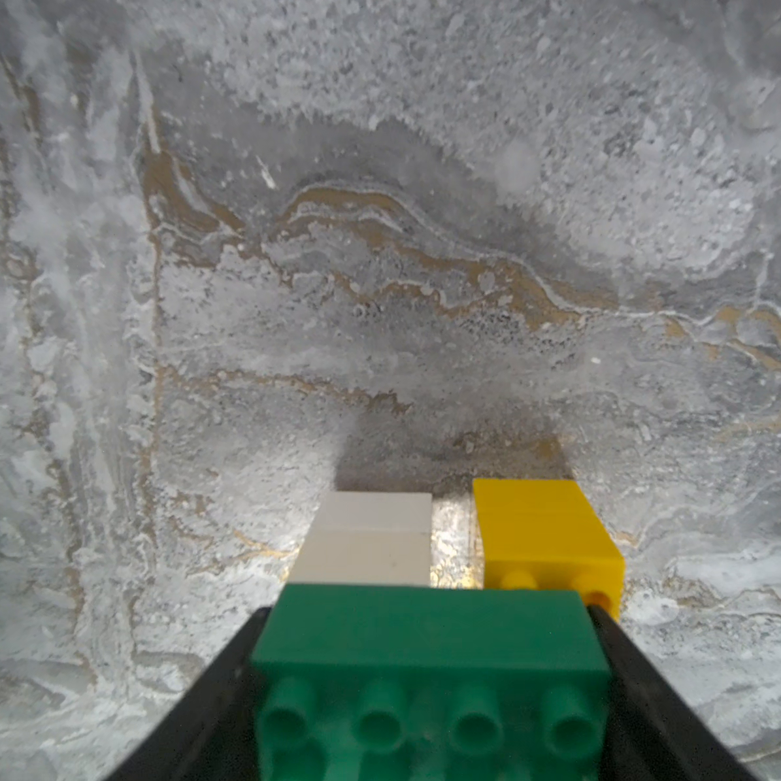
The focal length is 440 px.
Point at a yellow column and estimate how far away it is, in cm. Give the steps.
Position in the image: (544, 536)
Endpoints: (482, 548), (619, 550)
Size in the image = sqrt((619 - 482)^2 + (550 - 548)^2) = 137 px
Real size: about 3.1 cm
Distance = focal length * real size / size in the image = 440 * 3.1 / 137 = 10.0 cm
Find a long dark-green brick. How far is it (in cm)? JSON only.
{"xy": [429, 678], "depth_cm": 7.1}
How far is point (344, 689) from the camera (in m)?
0.072
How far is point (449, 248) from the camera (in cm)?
12.1
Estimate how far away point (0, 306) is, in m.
0.127
